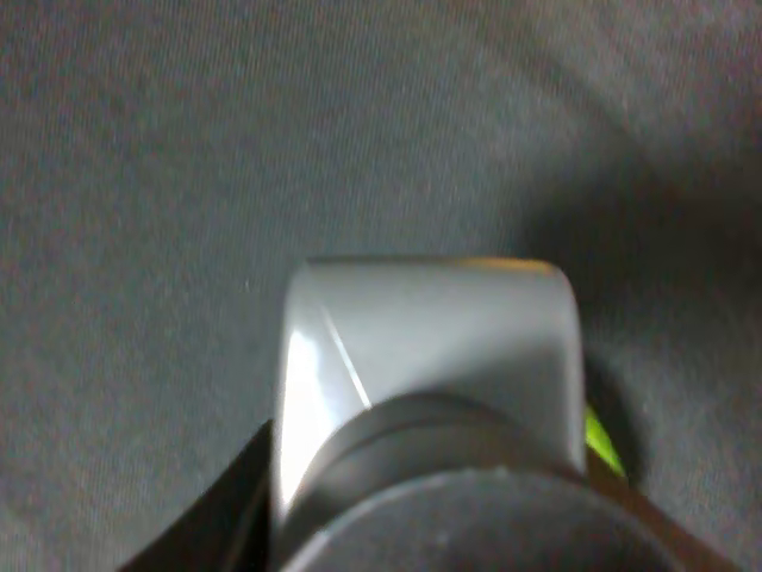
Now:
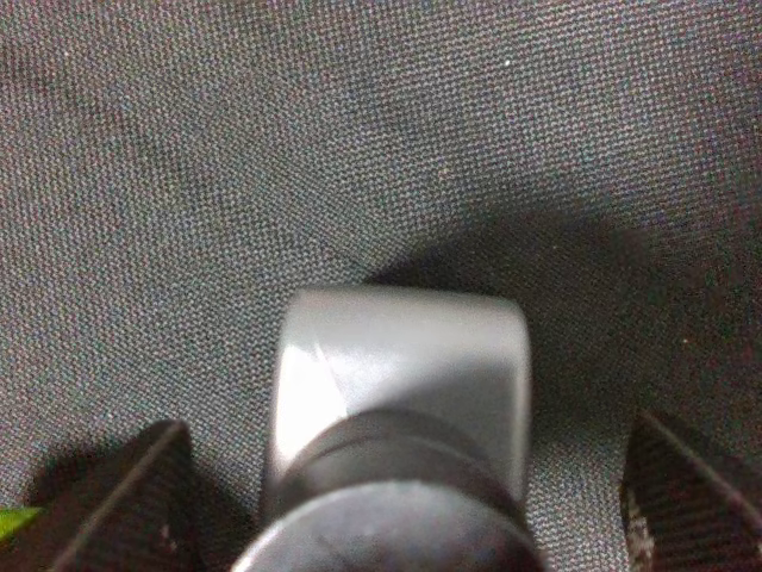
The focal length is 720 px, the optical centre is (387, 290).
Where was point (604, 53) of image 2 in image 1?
out of view
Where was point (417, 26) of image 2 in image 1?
out of view
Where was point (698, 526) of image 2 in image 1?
on the gripper
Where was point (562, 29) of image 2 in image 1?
out of view
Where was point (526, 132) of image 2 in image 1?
out of view
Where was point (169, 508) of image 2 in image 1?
on the gripper
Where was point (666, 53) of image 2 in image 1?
out of view
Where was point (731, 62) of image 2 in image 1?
out of view
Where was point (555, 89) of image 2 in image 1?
out of view
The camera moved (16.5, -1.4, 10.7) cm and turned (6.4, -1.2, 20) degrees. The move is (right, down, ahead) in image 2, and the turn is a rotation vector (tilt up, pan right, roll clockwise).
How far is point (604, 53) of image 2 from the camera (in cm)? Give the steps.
In image 1: out of view, so can't triangulate
Depth: about 19.2 cm
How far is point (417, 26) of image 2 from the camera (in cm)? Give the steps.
In image 1: out of view, so can't triangulate
Depth: about 19.6 cm
